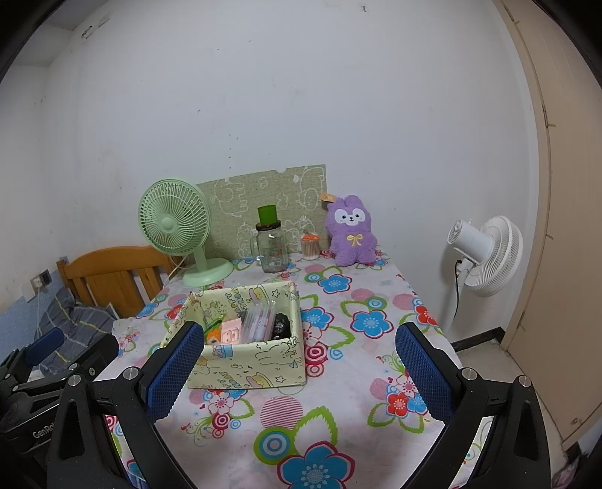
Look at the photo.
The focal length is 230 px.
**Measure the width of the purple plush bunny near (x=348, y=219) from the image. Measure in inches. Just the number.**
4.7

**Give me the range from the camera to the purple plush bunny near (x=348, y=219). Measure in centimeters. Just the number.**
64.4

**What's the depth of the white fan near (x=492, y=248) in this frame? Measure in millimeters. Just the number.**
552

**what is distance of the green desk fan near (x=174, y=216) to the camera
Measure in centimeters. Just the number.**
51.3

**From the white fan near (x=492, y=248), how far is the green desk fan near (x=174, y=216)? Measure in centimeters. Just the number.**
93.4

